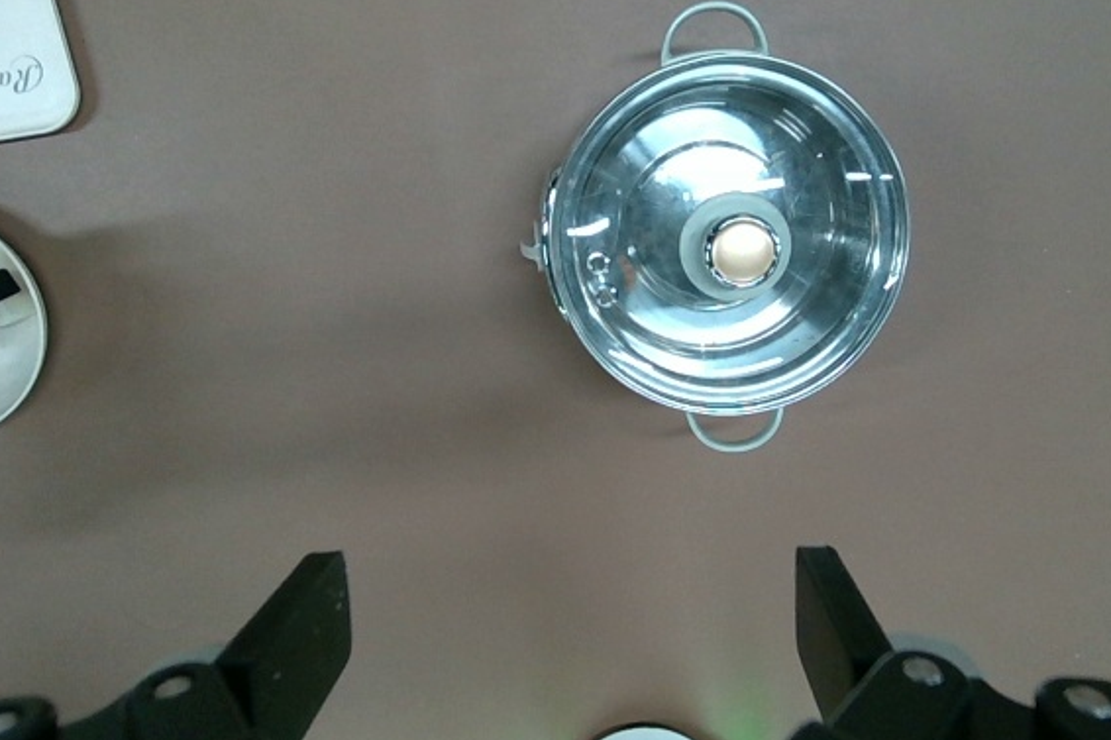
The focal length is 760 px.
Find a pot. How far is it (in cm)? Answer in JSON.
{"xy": [721, 244], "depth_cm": 45.3}
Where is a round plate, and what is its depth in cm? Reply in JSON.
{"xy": [18, 317], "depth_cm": 62.2}
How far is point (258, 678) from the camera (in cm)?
11.4
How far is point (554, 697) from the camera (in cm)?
69.4
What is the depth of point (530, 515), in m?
0.668
